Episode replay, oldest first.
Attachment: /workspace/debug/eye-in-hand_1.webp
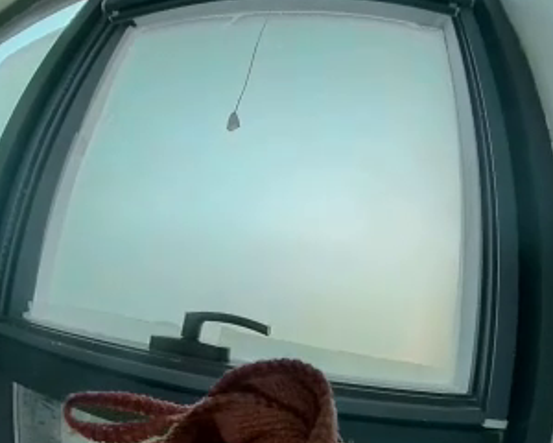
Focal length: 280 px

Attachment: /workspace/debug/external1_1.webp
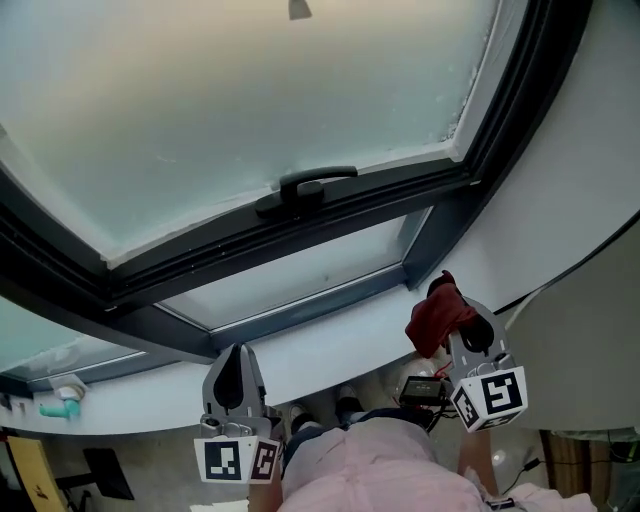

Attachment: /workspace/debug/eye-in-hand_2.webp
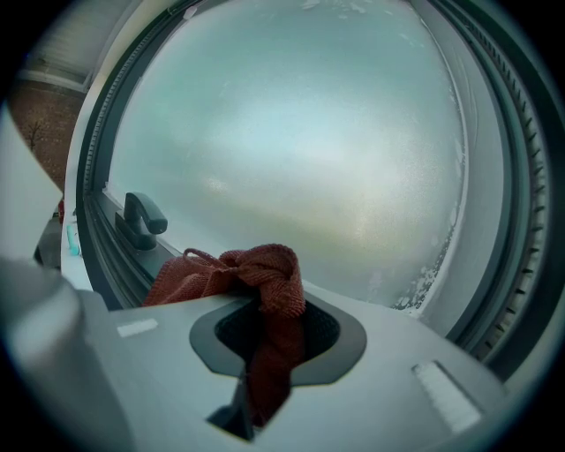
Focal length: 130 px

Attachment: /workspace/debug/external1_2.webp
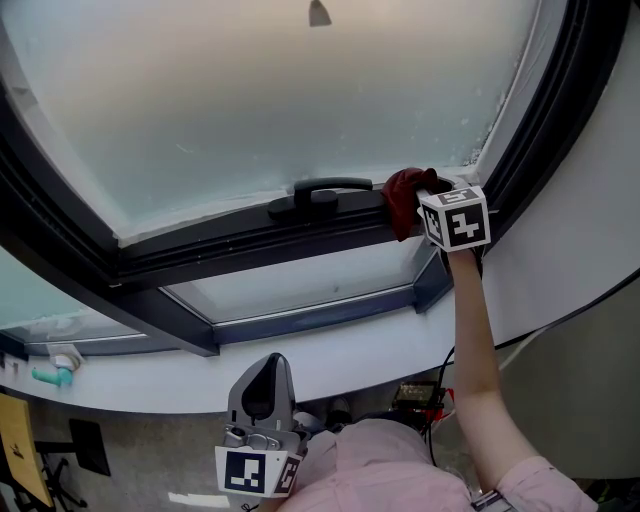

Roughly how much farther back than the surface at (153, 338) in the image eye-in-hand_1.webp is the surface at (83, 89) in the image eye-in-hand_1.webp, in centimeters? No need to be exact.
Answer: 23
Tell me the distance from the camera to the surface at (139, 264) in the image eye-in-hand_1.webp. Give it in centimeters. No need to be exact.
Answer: 44
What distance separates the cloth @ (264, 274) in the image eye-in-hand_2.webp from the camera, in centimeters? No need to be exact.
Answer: 8
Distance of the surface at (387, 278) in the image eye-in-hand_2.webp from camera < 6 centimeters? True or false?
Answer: false
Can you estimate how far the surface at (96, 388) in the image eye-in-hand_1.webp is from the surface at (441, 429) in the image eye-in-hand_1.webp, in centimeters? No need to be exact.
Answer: 46
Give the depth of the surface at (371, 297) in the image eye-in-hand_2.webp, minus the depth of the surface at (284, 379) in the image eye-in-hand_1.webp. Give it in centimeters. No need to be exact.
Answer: 3
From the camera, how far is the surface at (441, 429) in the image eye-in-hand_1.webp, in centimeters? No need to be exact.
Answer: 23
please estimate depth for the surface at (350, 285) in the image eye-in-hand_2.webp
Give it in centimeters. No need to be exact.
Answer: 11
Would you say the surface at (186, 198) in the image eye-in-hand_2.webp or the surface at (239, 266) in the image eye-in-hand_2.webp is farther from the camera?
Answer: surface at (186, 198) in the image eye-in-hand_2.webp
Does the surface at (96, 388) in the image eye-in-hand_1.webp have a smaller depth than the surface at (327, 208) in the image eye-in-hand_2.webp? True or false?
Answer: false
